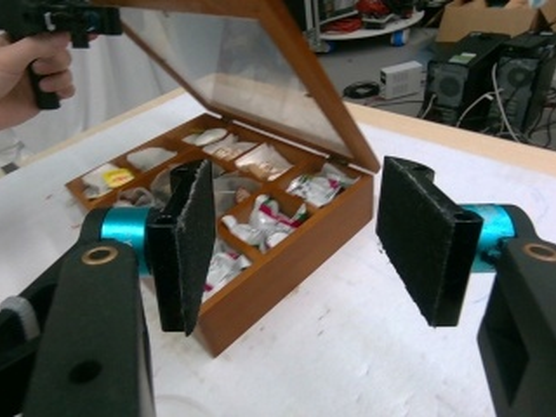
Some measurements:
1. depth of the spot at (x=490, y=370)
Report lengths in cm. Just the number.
7.7
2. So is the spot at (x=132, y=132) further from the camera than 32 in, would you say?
No.
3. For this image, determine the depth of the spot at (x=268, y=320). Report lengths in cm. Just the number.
29.4
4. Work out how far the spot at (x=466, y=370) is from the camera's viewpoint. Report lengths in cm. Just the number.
24.5
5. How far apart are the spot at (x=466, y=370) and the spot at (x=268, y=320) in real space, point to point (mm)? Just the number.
139
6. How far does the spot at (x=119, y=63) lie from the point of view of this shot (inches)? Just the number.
65.8
